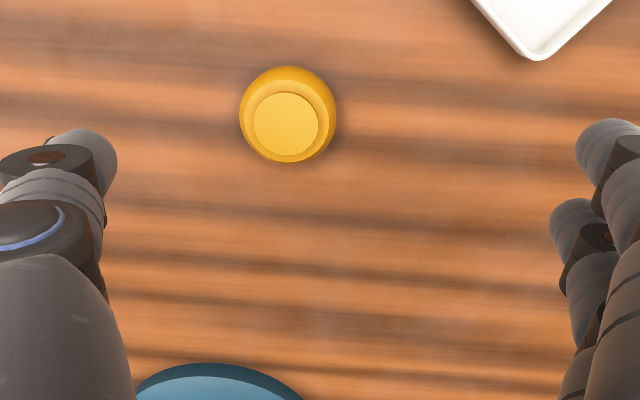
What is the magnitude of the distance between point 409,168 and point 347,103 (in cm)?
5.8

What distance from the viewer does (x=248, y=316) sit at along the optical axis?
33.2 centimetres

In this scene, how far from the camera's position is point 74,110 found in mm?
259

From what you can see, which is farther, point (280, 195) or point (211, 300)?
point (211, 300)

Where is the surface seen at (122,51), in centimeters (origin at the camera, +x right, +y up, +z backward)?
(-11.2, 8.4, -24.2)

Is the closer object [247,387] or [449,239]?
[449,239]

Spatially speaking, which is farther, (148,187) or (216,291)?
(216,291)

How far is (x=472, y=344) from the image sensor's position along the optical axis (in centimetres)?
33.8

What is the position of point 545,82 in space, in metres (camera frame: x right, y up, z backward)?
(0.128, 0.067, -0.243)

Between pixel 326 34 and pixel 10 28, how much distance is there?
6.96 inches

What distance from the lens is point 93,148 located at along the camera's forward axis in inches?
5.55

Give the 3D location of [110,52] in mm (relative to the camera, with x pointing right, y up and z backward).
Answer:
(-119, 84, -243)

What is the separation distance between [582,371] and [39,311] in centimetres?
10.5

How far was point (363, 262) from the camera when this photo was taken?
305mm

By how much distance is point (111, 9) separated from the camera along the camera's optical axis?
0.762ft

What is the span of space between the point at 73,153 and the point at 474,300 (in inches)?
11.10

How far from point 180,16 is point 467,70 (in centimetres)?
16.2

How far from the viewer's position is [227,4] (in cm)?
22.9

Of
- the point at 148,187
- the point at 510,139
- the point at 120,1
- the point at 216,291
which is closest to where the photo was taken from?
the point at 120,1

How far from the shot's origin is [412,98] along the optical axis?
249mm

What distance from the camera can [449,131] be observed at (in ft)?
0.846

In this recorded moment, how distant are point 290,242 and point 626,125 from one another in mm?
210

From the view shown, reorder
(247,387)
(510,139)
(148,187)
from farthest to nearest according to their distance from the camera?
(247,387) > (148,187) > (510,139)
